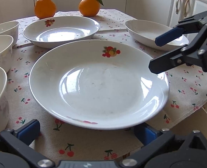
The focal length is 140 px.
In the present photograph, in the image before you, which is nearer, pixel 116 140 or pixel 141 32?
pixel 116 140

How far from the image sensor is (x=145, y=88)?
197mm

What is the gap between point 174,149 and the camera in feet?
0.274

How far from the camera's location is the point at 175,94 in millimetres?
207

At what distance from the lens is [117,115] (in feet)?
0.528

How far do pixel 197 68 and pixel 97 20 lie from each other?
35.3 cm

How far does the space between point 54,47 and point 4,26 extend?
18.1 centimetres

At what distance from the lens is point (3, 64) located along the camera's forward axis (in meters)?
0.180

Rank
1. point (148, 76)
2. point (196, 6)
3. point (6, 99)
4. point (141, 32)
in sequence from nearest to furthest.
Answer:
point (6, 99) → point (148, 76) → point (141, 32) → point (196, 6)

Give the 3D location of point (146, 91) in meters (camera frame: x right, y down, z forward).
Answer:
(0.059, 0.010, 0.192)

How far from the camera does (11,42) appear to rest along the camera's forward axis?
7.92 inches

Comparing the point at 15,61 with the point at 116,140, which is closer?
the point at 116,140

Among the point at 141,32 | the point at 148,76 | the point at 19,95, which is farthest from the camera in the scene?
the point at 141,32

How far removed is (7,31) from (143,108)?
0.934 ft

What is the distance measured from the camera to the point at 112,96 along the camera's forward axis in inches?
7.36

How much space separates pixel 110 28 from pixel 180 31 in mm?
239

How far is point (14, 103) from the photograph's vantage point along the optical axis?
166 millimetres

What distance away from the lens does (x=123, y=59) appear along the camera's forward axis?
24.5cm

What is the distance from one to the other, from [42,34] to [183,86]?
34.1 centimetres

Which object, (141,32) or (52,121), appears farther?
(141,32)

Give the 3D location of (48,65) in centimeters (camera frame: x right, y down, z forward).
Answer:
(-7.9, -2.7, 19.6)

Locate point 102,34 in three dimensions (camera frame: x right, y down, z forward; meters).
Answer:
(0.000, -0.132, 0.367)

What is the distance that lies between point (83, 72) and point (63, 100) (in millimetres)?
66
